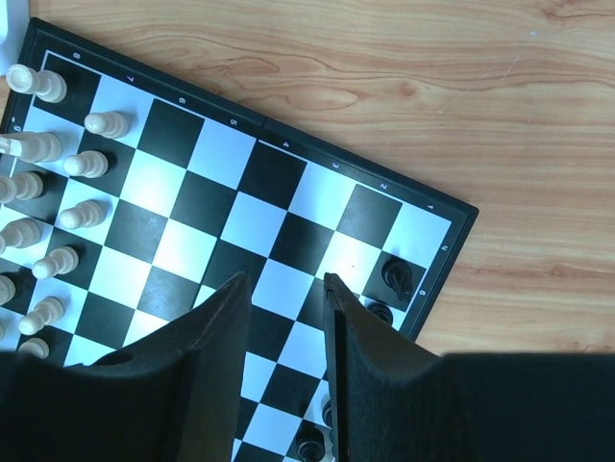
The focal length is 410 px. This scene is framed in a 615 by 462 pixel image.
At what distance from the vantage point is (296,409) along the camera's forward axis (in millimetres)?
277

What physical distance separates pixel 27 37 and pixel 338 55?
17.8cm

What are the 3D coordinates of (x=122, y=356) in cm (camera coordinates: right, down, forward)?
(-3.4, 2.3, 7.4)

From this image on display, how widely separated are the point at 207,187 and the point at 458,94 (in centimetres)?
16.5

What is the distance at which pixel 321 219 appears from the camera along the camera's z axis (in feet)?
0.829

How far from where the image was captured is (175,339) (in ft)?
0.281

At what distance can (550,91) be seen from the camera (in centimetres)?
25.8

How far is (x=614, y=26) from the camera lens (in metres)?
0.251

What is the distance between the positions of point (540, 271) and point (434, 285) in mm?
80

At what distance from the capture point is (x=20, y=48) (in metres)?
0.231

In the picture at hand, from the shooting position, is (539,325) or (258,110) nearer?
(258,110)

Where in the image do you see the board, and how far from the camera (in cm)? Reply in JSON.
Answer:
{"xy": [216, 144], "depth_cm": 24.2}

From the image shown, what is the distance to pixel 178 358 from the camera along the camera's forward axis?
0.073 meters

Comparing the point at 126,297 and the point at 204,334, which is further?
the point at 126,297

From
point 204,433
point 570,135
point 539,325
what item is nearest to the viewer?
point 204,433

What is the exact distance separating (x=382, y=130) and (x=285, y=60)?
0.073 metres

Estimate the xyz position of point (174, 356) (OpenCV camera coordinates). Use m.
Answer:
(-0.024, 0.023, 0.074)

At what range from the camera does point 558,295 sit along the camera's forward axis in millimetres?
285
